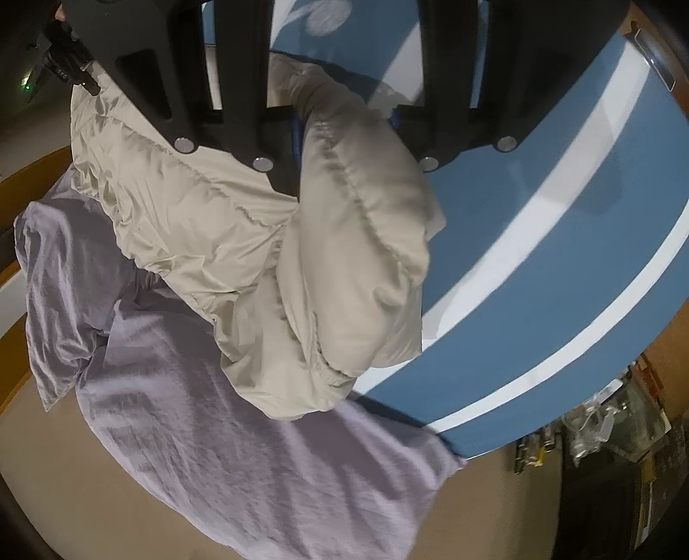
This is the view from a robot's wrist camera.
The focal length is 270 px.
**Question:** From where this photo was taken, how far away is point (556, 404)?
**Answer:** 21.9 cm

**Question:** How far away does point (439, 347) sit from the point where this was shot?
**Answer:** 24.5 cm

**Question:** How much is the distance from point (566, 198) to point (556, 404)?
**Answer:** 24.9 cm

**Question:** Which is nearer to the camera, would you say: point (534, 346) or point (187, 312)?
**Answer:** Point (534, 346)

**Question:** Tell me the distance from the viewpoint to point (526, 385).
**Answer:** 22.5 cm

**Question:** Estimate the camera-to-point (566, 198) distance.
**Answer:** 13.6 cm

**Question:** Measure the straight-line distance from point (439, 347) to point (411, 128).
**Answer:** 22.2 cm

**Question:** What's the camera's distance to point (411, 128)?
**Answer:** 6.9 cm

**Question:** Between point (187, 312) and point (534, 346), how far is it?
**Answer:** 46.5 cm

